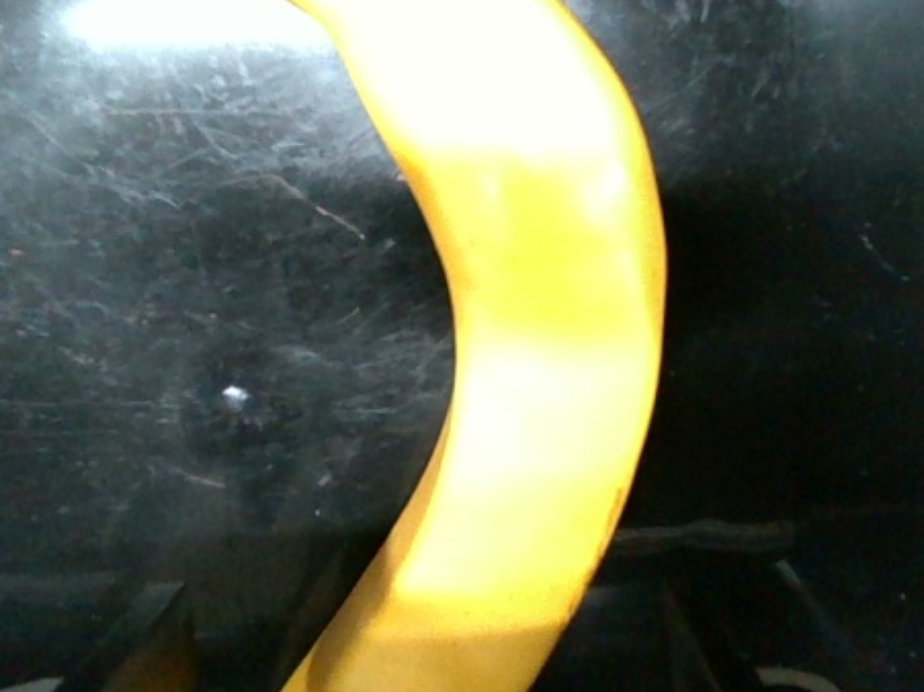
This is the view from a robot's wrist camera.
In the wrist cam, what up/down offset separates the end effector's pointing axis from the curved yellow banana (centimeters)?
up: 9.0
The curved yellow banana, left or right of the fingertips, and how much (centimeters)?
right: 1.3
